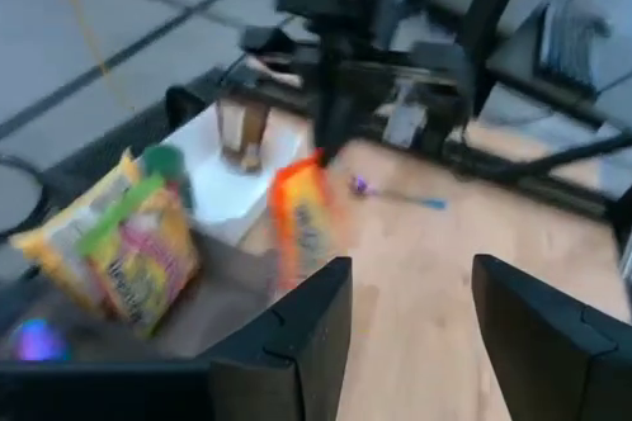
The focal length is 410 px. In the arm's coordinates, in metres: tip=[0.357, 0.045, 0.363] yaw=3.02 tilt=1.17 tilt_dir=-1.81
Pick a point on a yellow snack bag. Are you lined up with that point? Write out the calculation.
Yellow snack bag: pixel (125, 246)
Spot straight below the gripper: below the image
Gap right in the image ≈ -0.174 m
Gap up in the image ≈ 0.166 m
Image right, in the arm's axes = (cos(yaw), sin(yaw)) = (cos(3.02), sin(3.02)) = (-0.993, 0.121)
Image up, in the arm's axes = (-sin(yaw), cos(yaw)) = (-0.121, -0.993)
Move = gap right · image right + gap up · image up = -0.174 · (-0.993, 0.121) + 0.166 · (-0.121, -0.993) = (0.153, -0.186) m
New position = tip + move = (0.357, 0.045) + (0.153, -0.186) = (0.510, -0.141) m
Distance to move = √(0.153² + (-0.186)²) = 0.241 m
Lined up (within 0.02 m)? 0.241 ≥ 0.02, so no
